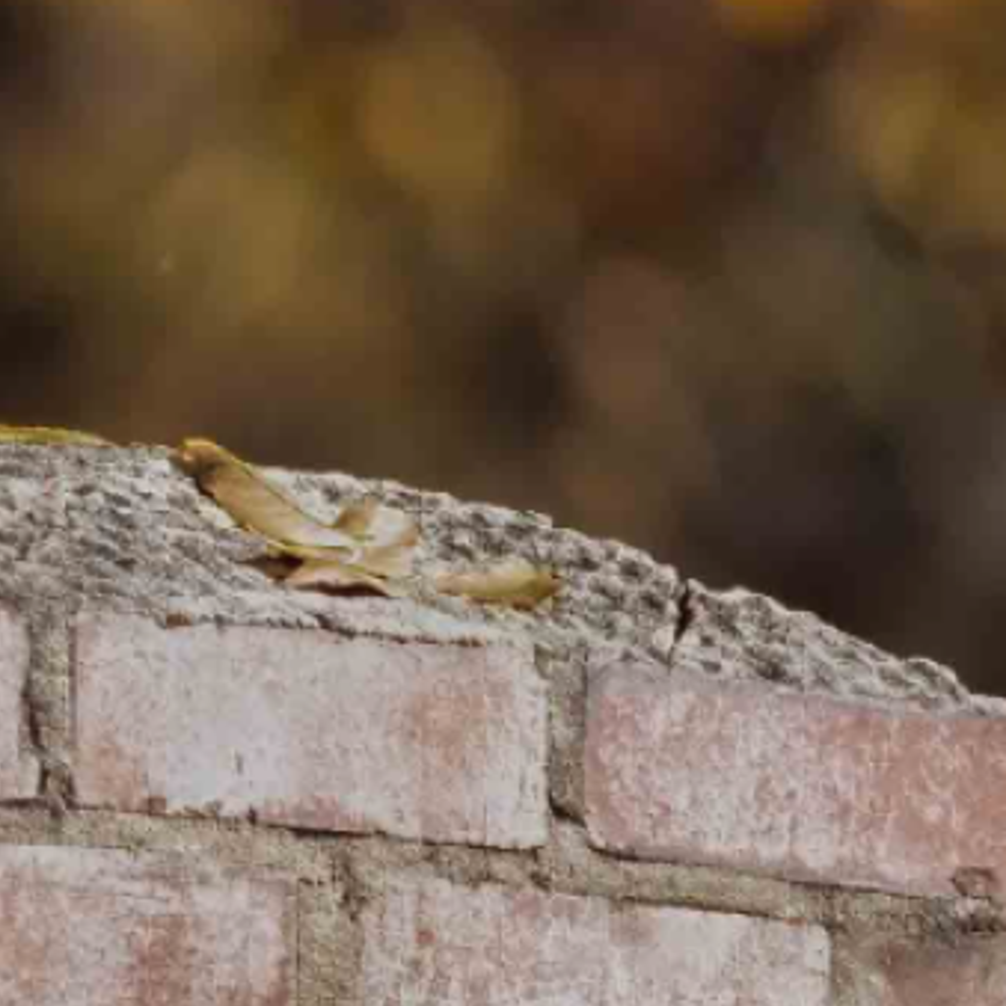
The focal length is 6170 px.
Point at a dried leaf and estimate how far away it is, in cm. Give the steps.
Location: (259, 503)
Endpoints: (179, 446), (354, 553)
Apparent size = √((354 − 179)² + (553 − 446)²) = 205 px
True size ≈ 6.3 cm
Depth = focal length × true size / apparent size = 6170 × 6.3 / 205 = 189.6 cm
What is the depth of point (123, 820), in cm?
172.9
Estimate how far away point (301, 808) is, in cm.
175.9
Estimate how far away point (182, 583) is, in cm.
179.6
